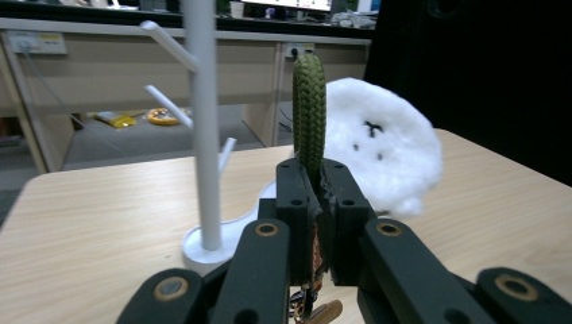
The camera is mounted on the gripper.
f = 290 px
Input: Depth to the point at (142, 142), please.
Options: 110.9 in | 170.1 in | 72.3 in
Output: 72.3 in
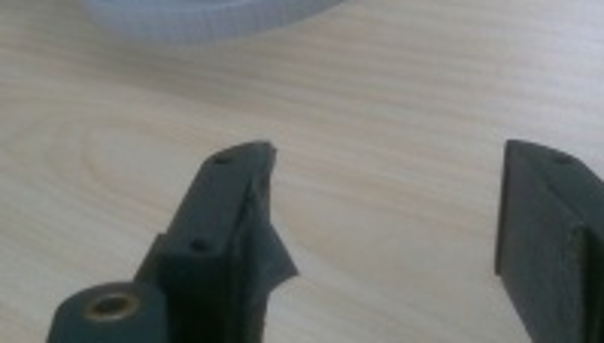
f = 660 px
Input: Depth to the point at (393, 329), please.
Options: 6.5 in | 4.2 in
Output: 6.5 in
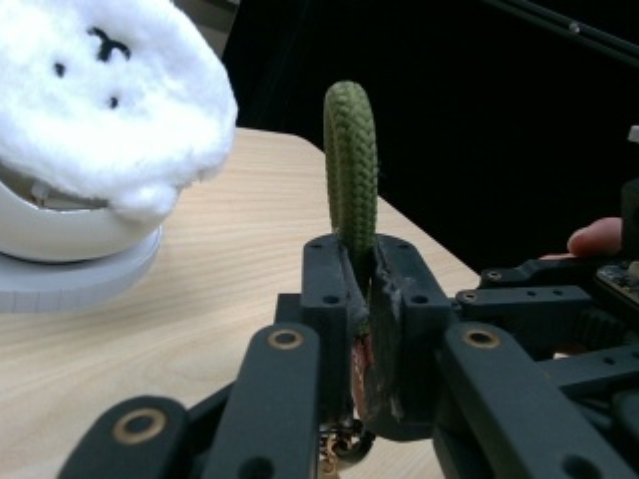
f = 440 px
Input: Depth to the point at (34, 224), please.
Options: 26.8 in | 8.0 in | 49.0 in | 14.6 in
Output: 8.0 in
